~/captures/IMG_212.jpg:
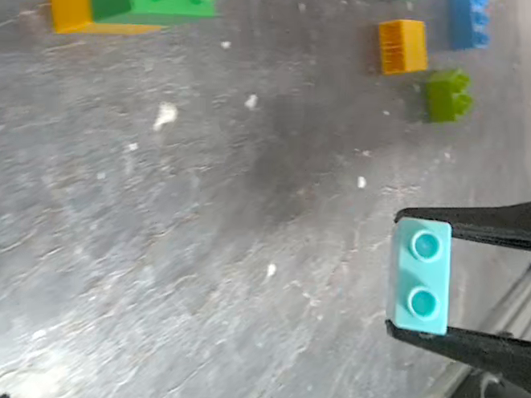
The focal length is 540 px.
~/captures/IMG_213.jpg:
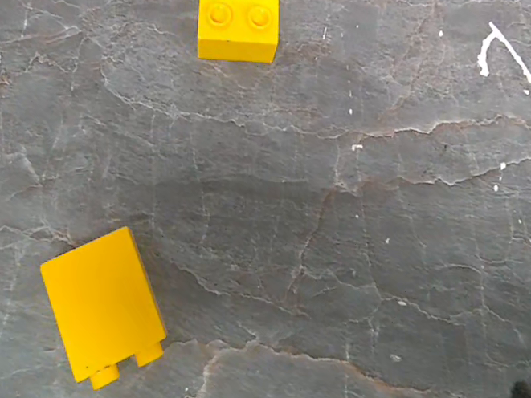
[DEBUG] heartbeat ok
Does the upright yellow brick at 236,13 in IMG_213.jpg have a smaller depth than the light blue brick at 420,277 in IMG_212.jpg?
No
